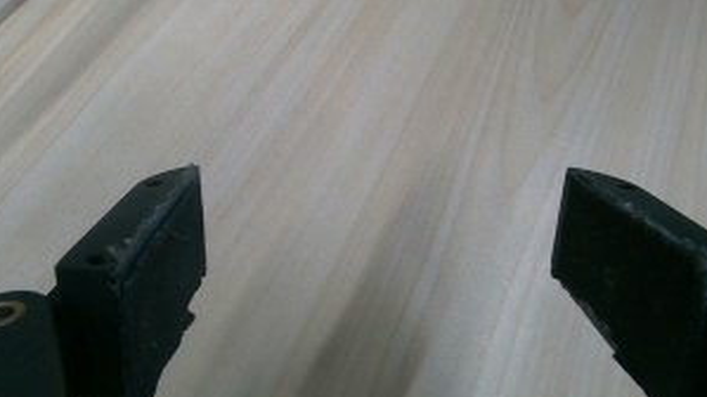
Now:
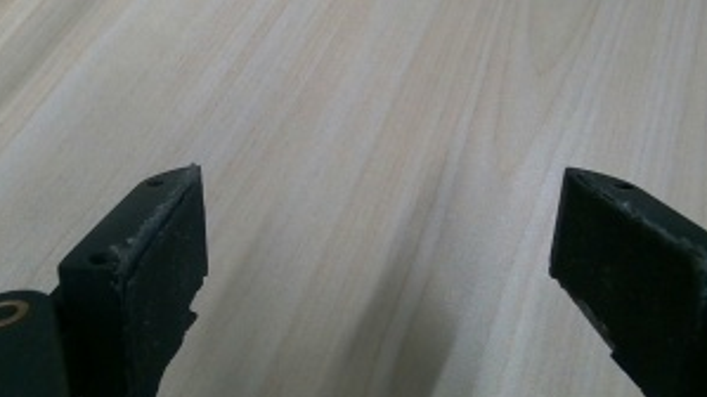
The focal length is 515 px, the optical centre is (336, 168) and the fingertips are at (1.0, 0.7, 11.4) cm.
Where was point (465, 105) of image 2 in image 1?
[473, 125]
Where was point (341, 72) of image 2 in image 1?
[359, 90]
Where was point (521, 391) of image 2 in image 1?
[520, 393]
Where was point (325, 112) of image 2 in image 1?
[343, 126]
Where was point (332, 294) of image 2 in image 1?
[345, 295]
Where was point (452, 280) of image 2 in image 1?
[458, 286]
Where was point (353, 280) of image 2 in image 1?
[365, 282]
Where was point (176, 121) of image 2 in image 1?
[205, 130]
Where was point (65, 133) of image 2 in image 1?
[103, 137]
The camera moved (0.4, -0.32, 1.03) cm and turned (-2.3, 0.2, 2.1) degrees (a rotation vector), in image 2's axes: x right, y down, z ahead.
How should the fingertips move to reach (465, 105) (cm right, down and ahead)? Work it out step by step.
Same point in image 1: (473, 125)
Lens distortion: small
Corrected for the turn = (473, 125) rotated by (2.3, -0.2, -2.1) degrees = (470, 99)
Parallax in y = 99 - 105 = -6 px, too small to triangulate
Depth ~ 15.4 cm
Right of the camera = (x - centre x) * depth / focal length = (465 - 336) * 15.4 / 515 = 3.9 cm
Down from the camera = (y - centre y) * depth / focal length = (105 - 168) * 15.4 / 515 = -1.9 cm
From the fingertips = (right, down, depth) - fingertips = (3.9, -1.9, 15.4) - (1.0, 0.7, 11.4) = (2.9, -2.6, 4.0) cm
Between the fingers? no
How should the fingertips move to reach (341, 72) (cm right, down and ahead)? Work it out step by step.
Same point in image 1: (359, 90)
Lens distortion: small
Corrected for the turn = (359, 90) rotated by (2.3, -0.2, -2.1) degrees = (354, 68)
Parallax in x = 354 - 341 = 13 px
Pixels from centre = 354 - 336 = 18 px
Depth = (focal length * move right - pixels from centre * move ahead) / parallax = (515 * 0.4 - 18 * 1.03) / 13 = (206 - 18.54) / 13 = 187.46 / 13 = 14.4 cm
Right of the camera = (x - centre x) * depth / focal length = (341 - 336) * 14.4 / 515 = 0.1 cm
Down from the camera = (y - centre y) * depth / focal length = (72 - 168) * 14.4 / 515 = -2.7 cm
From the fingertips = (right, down, depth) - fingertips = (0.1, -2.7, 14.4) - (1.0, 0.7, 11.4) = (-0.9, -3.4, 3.0) cm
Between the fingers? no
